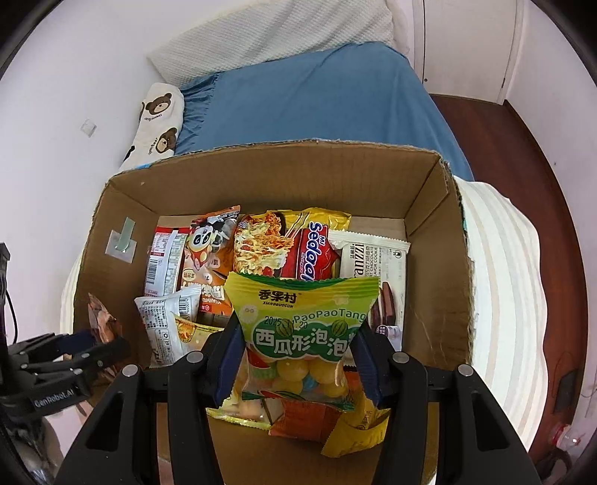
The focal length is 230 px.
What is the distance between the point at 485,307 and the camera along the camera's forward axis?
0.176m

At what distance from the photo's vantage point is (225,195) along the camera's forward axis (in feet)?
0.707

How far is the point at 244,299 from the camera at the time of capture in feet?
0.316

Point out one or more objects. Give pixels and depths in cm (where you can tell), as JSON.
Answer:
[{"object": "brown packet", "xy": [104, 324]}, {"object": "chocolate wafer pack", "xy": [377, 261], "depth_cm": 18.6}, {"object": "open cardboard box", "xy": [261, 175], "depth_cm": 18.2}]

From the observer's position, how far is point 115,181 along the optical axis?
191 millimetres

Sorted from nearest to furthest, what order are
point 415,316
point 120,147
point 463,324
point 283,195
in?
point 463,324 < point 415,316 < point 283,195 < point 120,147

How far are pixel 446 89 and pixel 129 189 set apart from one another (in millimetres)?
2001

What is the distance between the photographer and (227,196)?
0.217m

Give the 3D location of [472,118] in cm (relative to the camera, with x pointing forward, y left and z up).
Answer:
(105.8, -124.9, 94.8)

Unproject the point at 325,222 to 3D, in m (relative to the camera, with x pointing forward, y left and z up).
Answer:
(0.207, -0.026, 0.027)

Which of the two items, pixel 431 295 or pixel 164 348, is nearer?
pixel 431 295

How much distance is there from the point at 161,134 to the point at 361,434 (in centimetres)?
131.1

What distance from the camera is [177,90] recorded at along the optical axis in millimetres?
993

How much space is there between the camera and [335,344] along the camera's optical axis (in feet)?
0.314

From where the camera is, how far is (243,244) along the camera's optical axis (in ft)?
0.709

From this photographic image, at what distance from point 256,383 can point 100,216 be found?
0.798 feet

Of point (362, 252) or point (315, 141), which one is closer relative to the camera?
point (315, 141)

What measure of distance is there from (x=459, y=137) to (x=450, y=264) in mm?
1514
